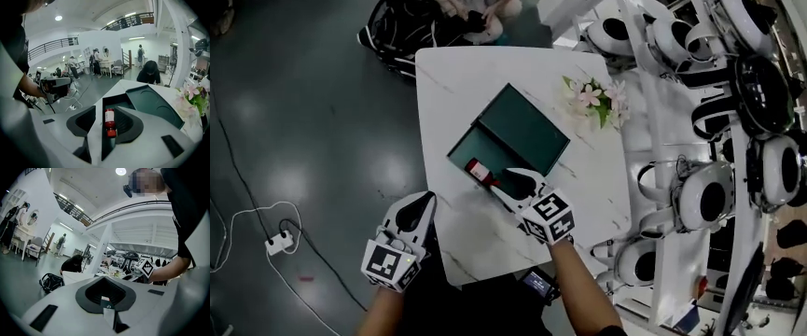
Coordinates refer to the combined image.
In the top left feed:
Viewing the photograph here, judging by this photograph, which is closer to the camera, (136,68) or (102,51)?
(102,51)

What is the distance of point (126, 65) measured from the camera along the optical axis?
10.958ft

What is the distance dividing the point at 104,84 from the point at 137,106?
1.838 meters

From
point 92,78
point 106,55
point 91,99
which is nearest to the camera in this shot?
point 91,99

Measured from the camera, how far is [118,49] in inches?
75.51

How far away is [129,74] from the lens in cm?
242.0

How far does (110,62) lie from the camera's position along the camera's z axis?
2139mm

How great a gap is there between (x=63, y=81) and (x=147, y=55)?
4804 millimetres

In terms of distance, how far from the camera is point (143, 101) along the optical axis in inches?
6.84

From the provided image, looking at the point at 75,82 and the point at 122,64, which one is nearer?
the point at 122,64

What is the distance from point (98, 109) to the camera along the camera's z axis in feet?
0.844

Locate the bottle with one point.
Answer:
[110, 122]

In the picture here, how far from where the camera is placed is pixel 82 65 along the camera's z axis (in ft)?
12.809

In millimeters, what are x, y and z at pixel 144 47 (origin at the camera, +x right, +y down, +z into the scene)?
(2978, -2726, 2716)

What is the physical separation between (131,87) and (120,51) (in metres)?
2.148

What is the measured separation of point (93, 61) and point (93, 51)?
1.671 feet

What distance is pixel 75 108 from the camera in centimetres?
109.4

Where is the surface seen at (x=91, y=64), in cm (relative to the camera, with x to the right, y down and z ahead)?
(-65.7, -85.1, 218.8)
